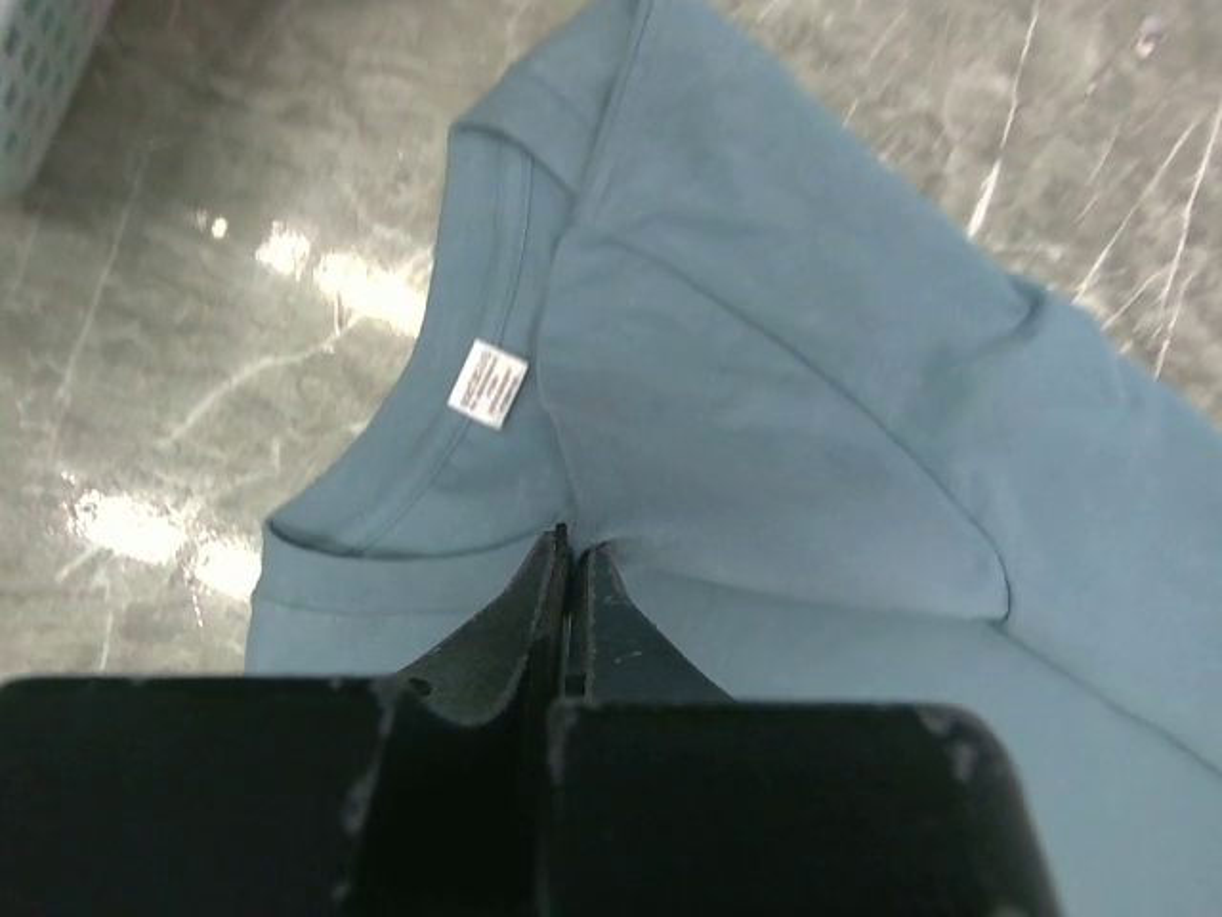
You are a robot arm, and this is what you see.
Can I get the width of the small white neck label, in inches?
=> 0.8 in.
depth of the blue cloth
In inches, please.
=> 11.2 in.
